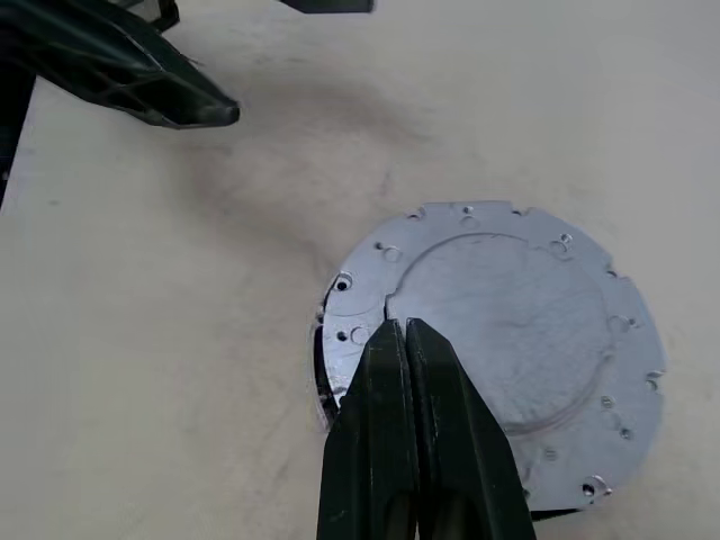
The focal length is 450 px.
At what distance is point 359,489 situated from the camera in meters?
0.059

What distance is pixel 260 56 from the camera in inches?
9.21

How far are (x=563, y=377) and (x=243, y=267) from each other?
0.112m

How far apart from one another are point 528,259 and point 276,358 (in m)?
0.084

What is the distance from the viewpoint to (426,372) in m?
0.076

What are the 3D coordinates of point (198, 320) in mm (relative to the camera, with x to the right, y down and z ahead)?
(-54, 18, 152)

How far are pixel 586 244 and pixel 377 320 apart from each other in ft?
0.211

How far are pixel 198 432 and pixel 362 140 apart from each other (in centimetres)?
14.2

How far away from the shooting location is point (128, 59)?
106 mm

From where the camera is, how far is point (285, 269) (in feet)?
0.546

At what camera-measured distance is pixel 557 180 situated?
203 millimetres

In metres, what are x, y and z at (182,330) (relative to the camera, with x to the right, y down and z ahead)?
(-0.059, 0.021, 0.150)

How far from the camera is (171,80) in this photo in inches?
4.22

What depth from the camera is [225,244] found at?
170mm

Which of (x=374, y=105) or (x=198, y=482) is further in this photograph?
(x=374, y=105)

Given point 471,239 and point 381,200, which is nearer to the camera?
point 471,239

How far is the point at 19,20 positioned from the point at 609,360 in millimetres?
169

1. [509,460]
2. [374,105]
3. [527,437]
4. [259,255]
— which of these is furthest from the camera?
[374,105]

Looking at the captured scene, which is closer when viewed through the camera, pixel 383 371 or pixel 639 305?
pixel 383 371

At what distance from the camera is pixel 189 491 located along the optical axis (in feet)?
0.408

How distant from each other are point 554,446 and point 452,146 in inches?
5.84

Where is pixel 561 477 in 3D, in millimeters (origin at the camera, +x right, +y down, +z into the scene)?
(46, 47, 98)

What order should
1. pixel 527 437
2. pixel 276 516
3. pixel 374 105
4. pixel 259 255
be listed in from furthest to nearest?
pixel 374 105 > pixel 259 255 > pixel 276 516 > pixel 527 437
